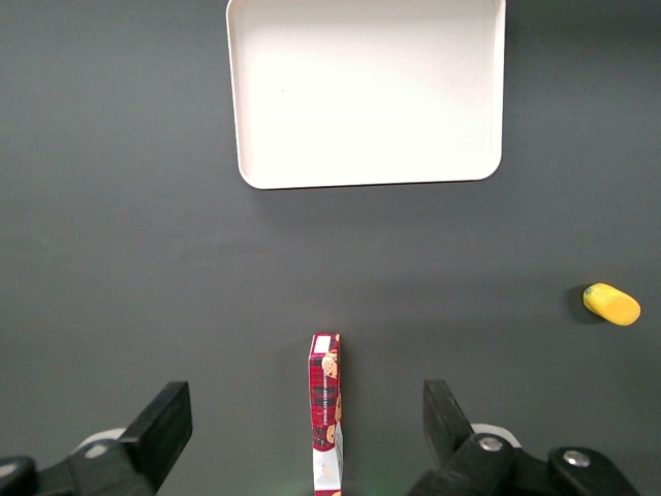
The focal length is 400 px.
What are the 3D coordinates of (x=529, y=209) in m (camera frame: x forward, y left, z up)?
(0.599, -0.294, 0.066)

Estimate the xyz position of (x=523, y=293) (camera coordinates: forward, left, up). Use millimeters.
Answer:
(619, -294, -63)

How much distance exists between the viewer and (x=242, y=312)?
623 mm

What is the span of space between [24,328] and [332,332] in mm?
483

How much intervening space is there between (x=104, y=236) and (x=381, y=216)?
0.417 meters

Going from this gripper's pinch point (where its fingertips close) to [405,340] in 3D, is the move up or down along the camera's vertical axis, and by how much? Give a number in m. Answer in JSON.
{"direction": "down", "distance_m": 0.085}

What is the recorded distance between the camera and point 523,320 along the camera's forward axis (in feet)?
2.057

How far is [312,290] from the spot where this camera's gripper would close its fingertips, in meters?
0.458

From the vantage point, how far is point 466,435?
11.2 cm

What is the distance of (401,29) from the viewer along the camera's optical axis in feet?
1.800

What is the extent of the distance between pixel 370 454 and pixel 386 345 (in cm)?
19.7

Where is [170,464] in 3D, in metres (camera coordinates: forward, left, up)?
(0.133, 0.054, -0.071)

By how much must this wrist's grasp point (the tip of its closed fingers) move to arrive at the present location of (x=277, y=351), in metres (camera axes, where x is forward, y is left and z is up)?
(0.471, 0.077, -0.104)

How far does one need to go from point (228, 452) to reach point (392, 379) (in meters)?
0.303

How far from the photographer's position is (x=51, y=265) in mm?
607

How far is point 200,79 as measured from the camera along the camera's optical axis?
1.832ft

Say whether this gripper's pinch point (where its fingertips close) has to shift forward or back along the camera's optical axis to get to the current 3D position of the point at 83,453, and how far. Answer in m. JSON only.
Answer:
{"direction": "back", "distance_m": 0.061}

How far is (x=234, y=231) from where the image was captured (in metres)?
0.602

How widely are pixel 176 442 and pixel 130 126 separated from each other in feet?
1.815

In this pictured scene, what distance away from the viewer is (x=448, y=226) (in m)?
0.603

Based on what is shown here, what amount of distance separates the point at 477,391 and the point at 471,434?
59.5 cm

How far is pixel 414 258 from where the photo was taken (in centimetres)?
60.8
